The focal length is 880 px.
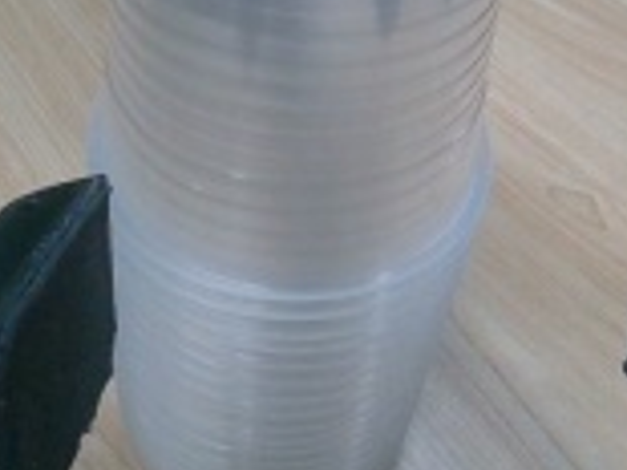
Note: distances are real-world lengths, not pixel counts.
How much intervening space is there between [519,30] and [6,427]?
0.975ft

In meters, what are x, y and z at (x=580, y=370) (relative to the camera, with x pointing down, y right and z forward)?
(0.036, 0.070, 0.235)

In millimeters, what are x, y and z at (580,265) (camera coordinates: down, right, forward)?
(9, 78, 259)

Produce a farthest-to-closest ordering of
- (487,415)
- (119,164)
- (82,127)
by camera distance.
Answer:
(82,127), (487,415), (119,164)

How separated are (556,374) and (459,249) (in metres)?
0.101

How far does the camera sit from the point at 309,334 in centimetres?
13.9

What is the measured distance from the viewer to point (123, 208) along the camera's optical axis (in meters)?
0.139

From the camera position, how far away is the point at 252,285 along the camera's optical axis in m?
0.132

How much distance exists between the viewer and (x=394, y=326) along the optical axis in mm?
147

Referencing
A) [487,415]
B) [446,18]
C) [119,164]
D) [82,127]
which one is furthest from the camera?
[82,127]

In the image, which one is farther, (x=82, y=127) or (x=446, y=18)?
(x=82, y=127)

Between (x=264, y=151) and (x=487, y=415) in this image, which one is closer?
(x=264, y=151)

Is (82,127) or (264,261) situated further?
(82,127)

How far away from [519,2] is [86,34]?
168 mm

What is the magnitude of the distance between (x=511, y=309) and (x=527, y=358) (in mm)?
16

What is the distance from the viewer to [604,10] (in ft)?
1.143

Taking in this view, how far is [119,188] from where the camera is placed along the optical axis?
13.8cm

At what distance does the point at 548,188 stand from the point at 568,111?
4.1cm

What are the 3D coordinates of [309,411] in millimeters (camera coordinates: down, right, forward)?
(31, -1, 157)

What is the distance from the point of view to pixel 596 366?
0.236m

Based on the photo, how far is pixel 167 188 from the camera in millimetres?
128

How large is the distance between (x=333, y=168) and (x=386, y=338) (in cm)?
4.0

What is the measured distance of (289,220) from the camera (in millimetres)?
124
